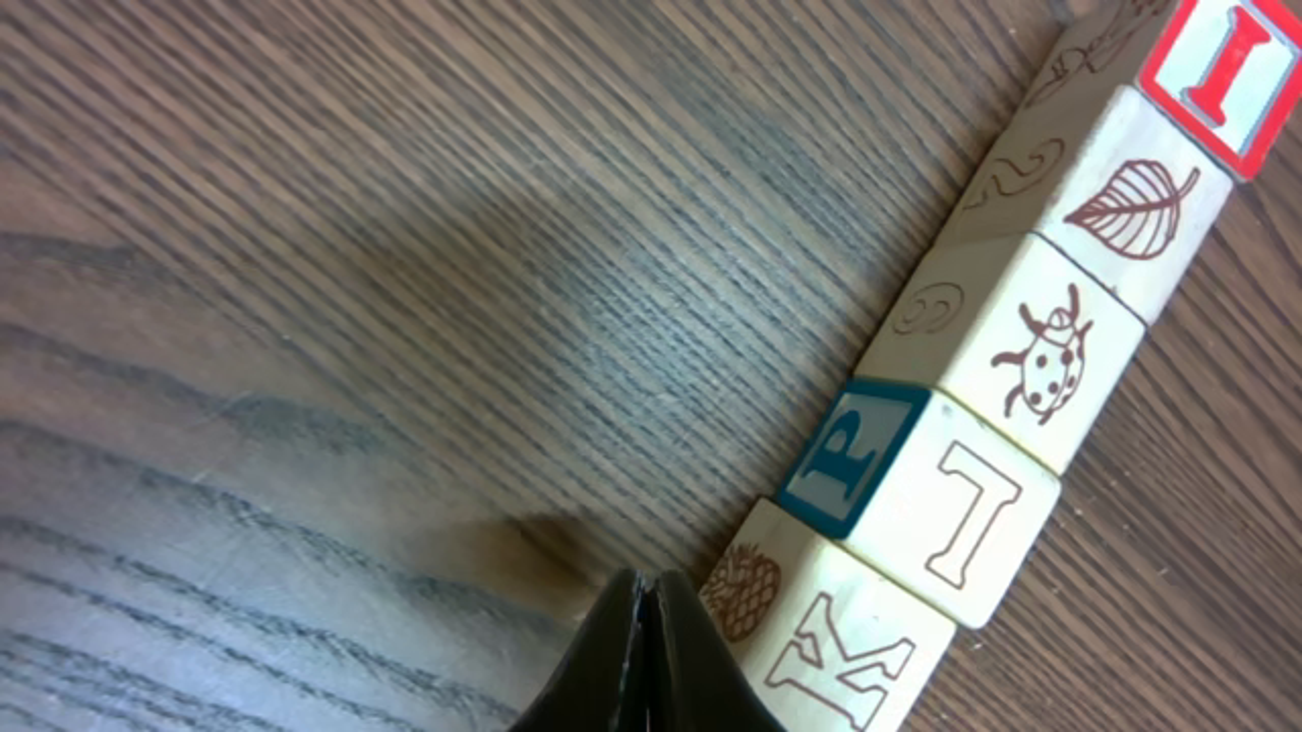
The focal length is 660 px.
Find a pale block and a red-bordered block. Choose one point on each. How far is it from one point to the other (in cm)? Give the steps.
Pale block: at (1005, 332), depth ≈ 10.6 cm
Red-bordered block: at (1223, 70), depth ≈ 11.2 cm
Difference in the image plane ≈ 6.1 cm
Depth difference = 11.2 - 10.6 = 0.6 cm
Total distance = sqrt(difference in the image plane^2 + depth difference^2) = sqrt(6.1^2 + 0.6^2) = 6.1 cm
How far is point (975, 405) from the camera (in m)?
0.105
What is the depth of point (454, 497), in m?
0.119
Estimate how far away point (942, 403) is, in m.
0.104
